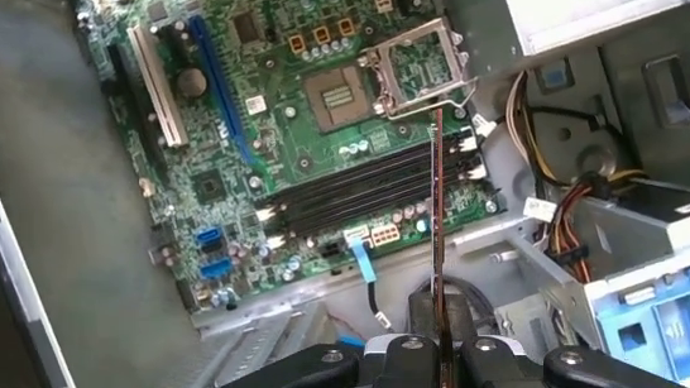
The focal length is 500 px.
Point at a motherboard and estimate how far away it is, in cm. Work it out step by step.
Location: (273, 80)
Edges: (132, 158), (466, 56)
Size in the image = sqrt((466 - 132)^2 + (158 - 56)^2) = 349 px
Physical size ≈ 25.1 cm
Distance from the camera = focal length * physical size / size in the image = 500 * 25.1 / 349 = 36.0 cm
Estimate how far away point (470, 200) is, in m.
0.369
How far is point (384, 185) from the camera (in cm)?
36.1
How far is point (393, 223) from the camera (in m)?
0.363
